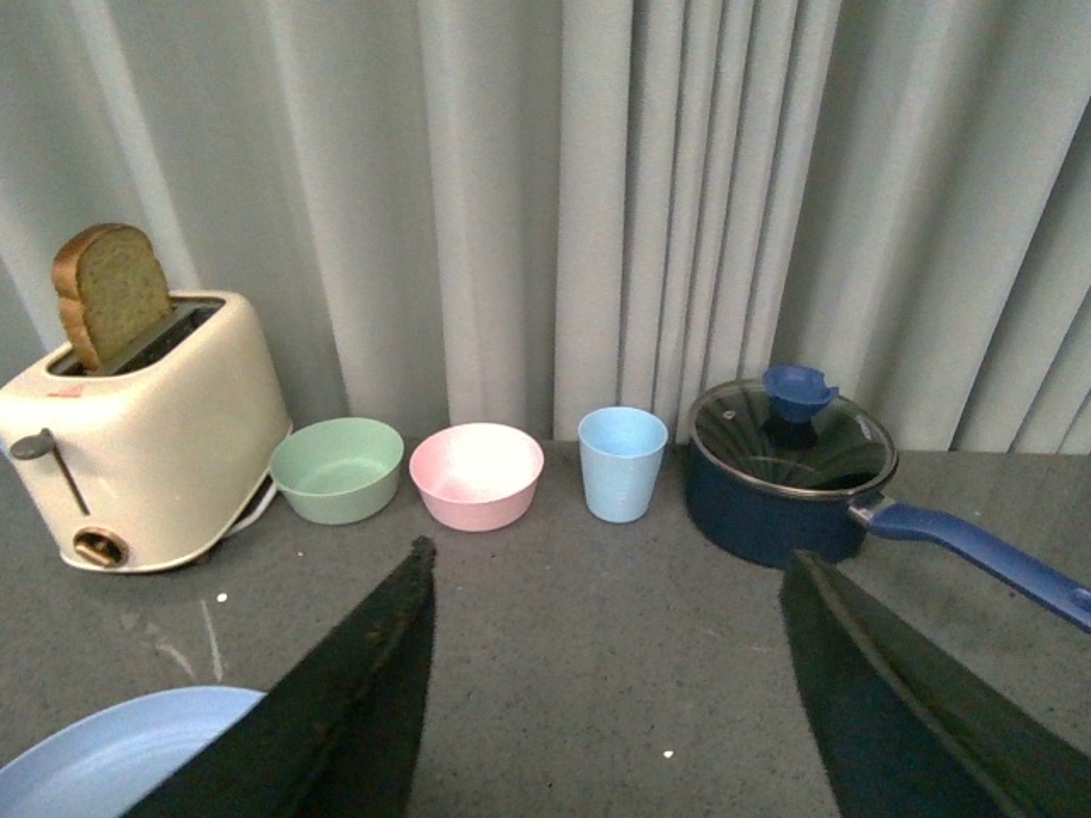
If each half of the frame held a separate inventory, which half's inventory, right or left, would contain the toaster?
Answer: left
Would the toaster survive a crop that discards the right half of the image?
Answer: yes
